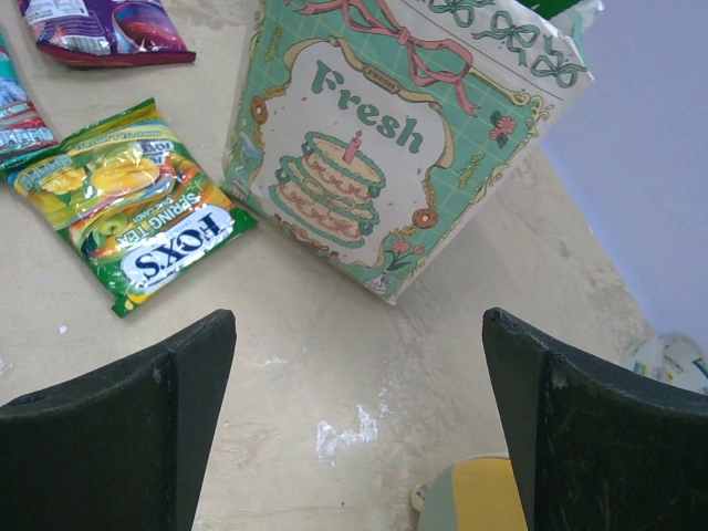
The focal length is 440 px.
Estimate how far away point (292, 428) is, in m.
0.365
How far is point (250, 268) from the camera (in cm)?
40.1
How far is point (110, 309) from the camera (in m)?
0.346
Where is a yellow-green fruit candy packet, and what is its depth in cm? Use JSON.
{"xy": [122, 188], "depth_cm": 35.5}
